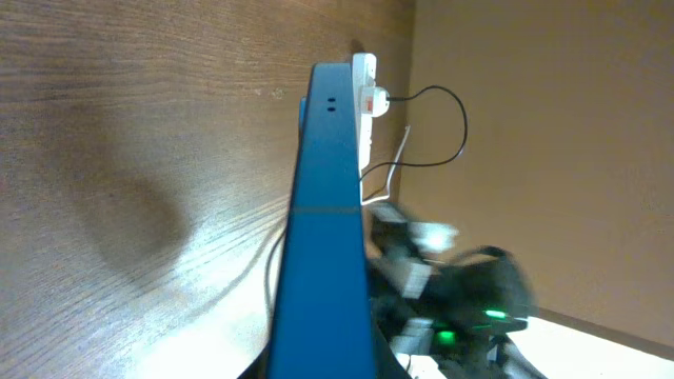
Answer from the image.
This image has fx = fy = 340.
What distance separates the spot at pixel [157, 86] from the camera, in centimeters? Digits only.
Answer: 27.5
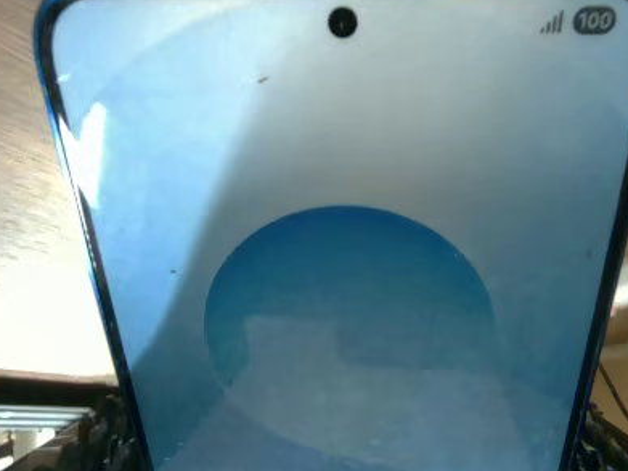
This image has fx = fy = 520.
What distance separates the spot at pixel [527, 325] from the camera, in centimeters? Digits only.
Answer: 7.5
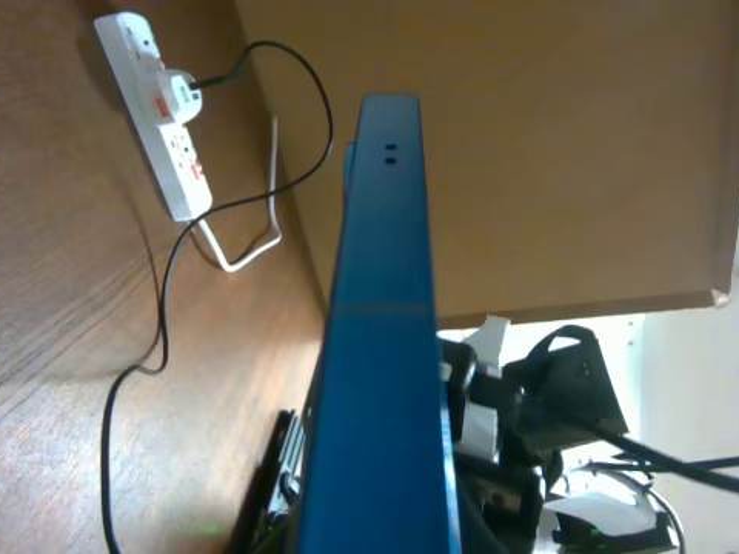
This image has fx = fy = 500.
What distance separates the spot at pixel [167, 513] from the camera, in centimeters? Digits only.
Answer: 47.7
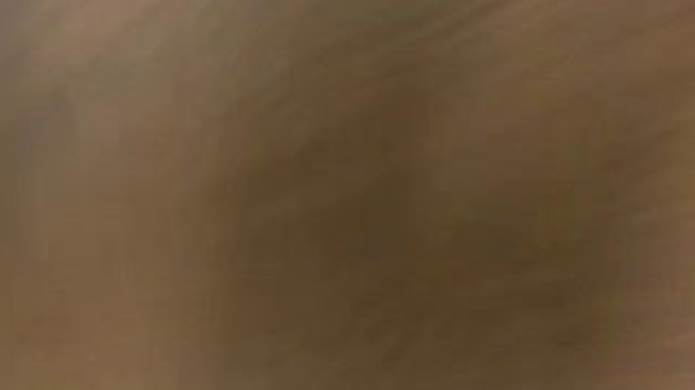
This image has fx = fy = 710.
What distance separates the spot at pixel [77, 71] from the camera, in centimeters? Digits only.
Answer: 39.2
